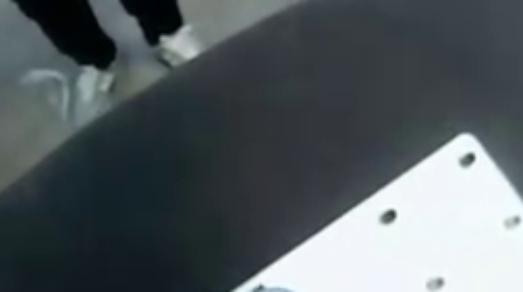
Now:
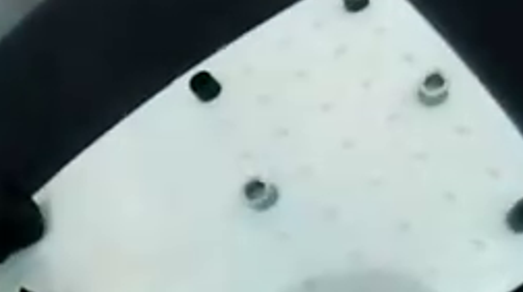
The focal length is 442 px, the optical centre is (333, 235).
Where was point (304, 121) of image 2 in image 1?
[451, 240]
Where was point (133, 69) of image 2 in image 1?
[310, 189]
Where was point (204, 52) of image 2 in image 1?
[370, 184]
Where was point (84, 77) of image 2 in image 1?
[255, 188]
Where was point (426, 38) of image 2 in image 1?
[504, 187]
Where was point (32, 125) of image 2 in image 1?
[203, 225]
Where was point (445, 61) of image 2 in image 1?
[515, 203]
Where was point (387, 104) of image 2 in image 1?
[491, 230]
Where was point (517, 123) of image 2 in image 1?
out of view
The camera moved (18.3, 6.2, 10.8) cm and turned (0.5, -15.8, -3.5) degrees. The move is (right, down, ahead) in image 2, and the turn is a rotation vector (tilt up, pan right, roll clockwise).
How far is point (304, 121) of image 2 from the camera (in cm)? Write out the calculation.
Match in image 1: (451, 240)
Lens distortion: small
Without the rotation = (451, 240) rotated by (-0.5, 15.8, 3.5) degrees = (595, 257)
Shift in x = 595 - 304 = 291 px
Pixels from centre = 595 - 333 = 262 px
Depth = (focal length * move right - pixels from centre * move ahead) / shift = (442 * 18.3 - 262 * 10.8) / 291 = (8088.6 - 2829.6) / 291 = 5259 / 291 = 18.1 cm
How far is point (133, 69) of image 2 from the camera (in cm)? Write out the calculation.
Match in image 1: (310, 189)
Lens distortion: too large to triangulate
Depth by eye: about 21.1 cm
